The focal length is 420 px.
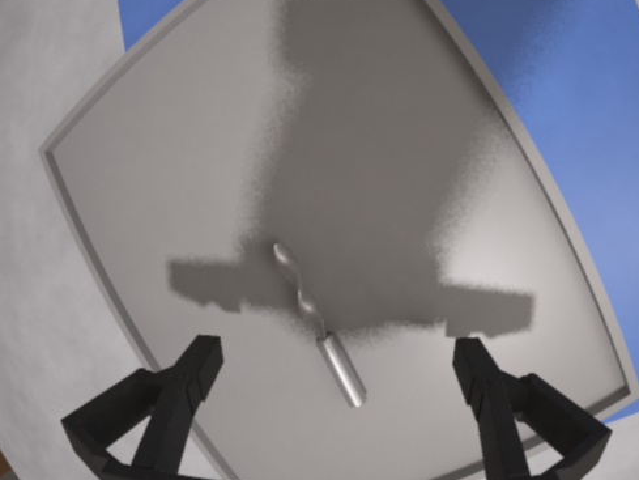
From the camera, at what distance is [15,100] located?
244mm

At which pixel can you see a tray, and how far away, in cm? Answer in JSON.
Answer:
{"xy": [366, 199], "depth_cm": 18.8}

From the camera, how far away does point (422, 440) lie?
199 mm

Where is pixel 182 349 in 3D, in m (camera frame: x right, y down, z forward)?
(-0.079, 0.063, 0.227)

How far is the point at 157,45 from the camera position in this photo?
0.667 ft

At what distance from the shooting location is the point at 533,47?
16.0 cm

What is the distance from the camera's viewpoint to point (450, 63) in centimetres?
16.9

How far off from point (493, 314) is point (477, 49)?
12.3cm

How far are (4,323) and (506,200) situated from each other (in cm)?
38.0

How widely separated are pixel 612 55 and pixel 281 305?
205mm

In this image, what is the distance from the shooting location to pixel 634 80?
149mm

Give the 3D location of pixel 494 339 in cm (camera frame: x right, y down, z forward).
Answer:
(8.3, 4.7, 18.3)

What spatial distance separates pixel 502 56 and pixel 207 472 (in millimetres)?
299

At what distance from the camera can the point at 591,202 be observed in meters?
0.16

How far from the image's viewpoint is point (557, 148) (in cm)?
16.5
